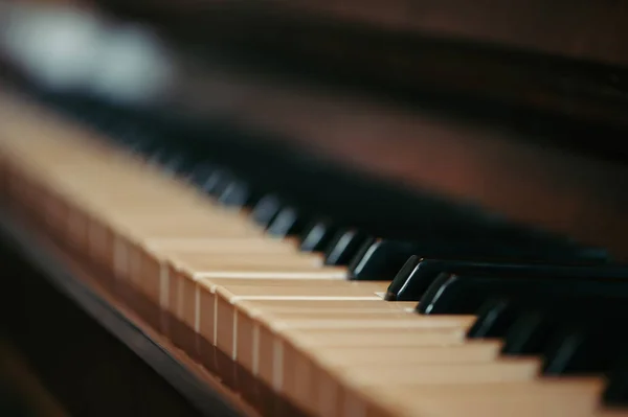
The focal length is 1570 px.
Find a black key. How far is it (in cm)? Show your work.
Location: (452, 249)
Endpoints: (352, 261), (586, 253)
Size in the image = √((586 - 352)² + (261 - 253)²) = 234 px
Actual size ≈ 8.0 cm
Depth = focal length × actual size / size in the image = 1570 × 8.0 / 234 = 53.7 cm
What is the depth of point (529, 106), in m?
0.58
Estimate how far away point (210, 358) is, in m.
0.50
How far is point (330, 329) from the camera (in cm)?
45.3
